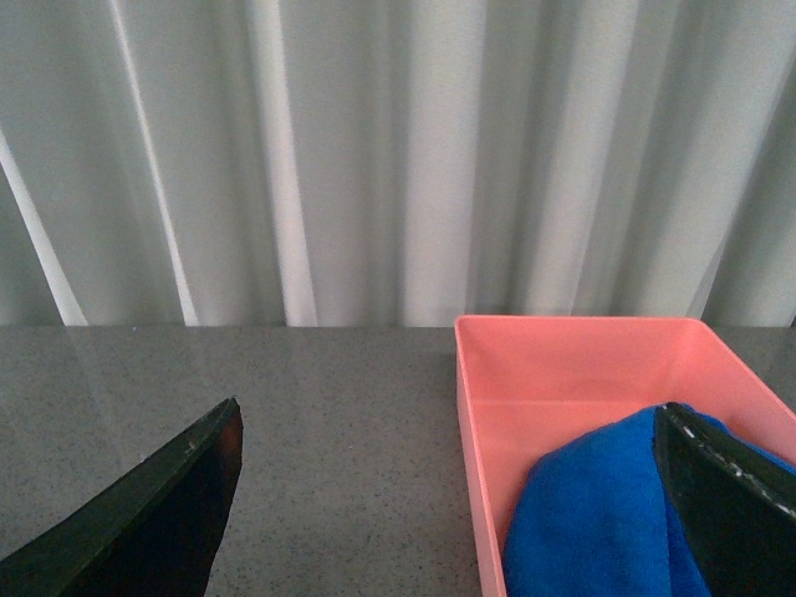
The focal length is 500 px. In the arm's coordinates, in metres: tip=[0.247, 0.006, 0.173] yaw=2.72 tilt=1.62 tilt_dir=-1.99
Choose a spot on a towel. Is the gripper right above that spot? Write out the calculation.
Towel: pixel (597, 524)
Going straight down, the gripper lands: below the picture
Error right in the picture: about 0.118 m
Error up in the picture: about 0.144 m
Picture right, in the arm's axes = (cos(yaw), sin(yaw)) = (cos(2.72), sin(2.72)) = (-0.912, 0.409)
Picture up, in the arm's axes = (-sin(yaw), cos(yaw)) = (-0.409, -0.912)
Move = error right * picture right + error up * picture up = 0.118 * (-0.912, 0.409) + 0.144 * (-0.409, -0.912) = (-0.167, -0.083) m
New position = tip + move = (0.247, 0.006) + (-0.167, -0.083) = (0.080, -0.077) m
Distance to move = sqrt((-0.167)^2 + (-0.083)^2) = 0.186 m
Lined up (within 0.02 m)? 0.186 >= 0.02, so no
